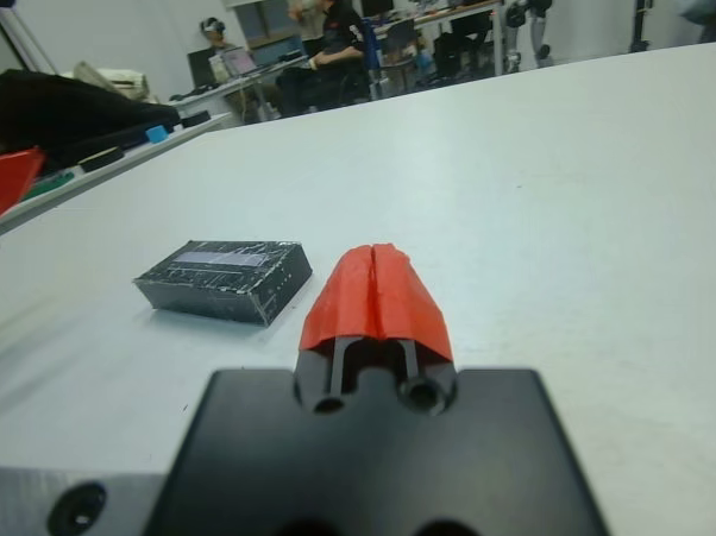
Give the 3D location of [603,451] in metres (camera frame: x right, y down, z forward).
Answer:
(0.077, 0.057, 0.105)

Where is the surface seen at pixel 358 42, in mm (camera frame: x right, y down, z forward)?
(6, -1554, 2527)

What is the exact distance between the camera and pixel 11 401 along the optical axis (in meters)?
0.22

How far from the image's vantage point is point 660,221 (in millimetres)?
192

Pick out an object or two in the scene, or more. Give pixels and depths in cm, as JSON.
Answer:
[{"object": "box", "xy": [223, 279], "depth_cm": 22.8}]

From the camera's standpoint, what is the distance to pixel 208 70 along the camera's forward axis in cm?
310.3

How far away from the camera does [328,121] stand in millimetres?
674

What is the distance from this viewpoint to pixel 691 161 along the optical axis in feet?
0.78

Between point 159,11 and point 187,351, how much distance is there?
3687mm

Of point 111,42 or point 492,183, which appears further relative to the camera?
point 111,42

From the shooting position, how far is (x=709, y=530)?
0.263ft

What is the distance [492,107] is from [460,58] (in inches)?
122.42

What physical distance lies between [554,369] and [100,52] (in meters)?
3.47

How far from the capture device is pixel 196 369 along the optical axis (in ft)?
0.65

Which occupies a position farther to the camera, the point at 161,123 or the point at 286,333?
the point at 161,123

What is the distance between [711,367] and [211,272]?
257mm

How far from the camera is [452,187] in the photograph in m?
0.31

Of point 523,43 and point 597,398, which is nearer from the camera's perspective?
point 597,398
